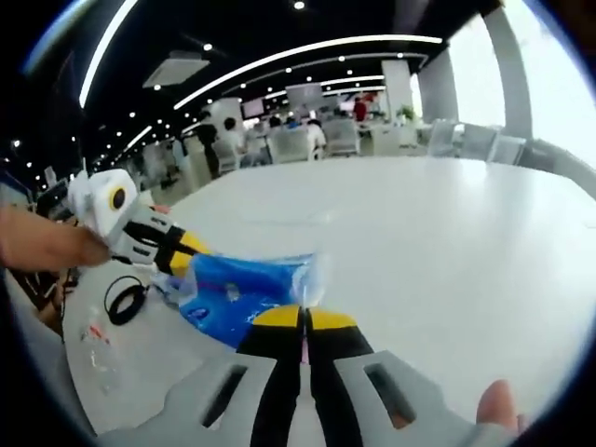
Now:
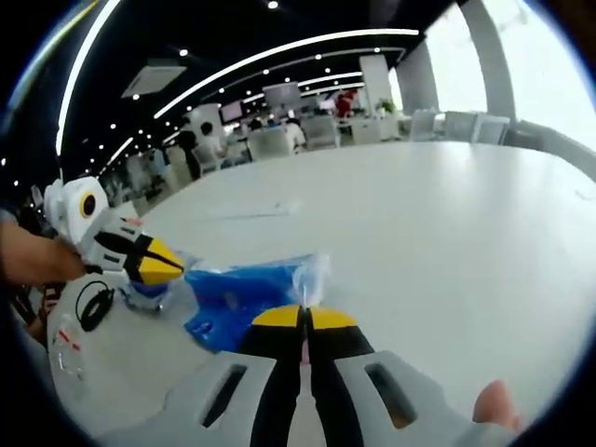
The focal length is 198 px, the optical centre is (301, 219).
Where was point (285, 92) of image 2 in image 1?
[308, 93]
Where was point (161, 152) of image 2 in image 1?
[180, 143]
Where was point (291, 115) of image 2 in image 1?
[313, 116]
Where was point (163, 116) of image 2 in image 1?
[183, 108]
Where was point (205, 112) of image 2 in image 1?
[225, 106]
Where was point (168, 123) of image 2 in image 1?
[187, 114]
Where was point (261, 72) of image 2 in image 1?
[283, 70]
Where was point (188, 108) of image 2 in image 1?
[209, 101]
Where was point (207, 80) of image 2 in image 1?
[229, 75]
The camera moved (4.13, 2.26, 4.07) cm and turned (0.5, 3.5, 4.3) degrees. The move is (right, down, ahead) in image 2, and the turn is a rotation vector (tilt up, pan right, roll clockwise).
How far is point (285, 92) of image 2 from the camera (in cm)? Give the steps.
In image 1: (308, 93)
Lens distortion: too large to triangulate
Depth ≈ 274.8 cm
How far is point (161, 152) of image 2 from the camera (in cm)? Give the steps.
In image 1: (180, 143)
Lens distortion: too large to triangulate
Depth ≈ 308.5 cm
